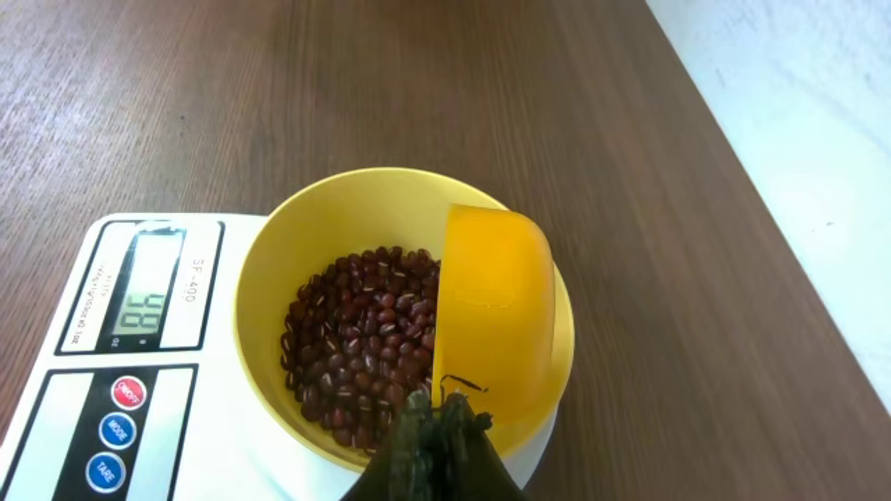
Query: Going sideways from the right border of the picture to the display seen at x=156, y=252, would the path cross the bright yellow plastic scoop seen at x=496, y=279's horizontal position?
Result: yes
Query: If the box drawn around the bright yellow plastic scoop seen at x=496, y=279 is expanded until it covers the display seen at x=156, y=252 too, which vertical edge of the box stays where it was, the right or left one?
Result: right
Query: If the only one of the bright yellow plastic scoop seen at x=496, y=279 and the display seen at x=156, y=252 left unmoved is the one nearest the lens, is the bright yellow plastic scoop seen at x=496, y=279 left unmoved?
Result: yes
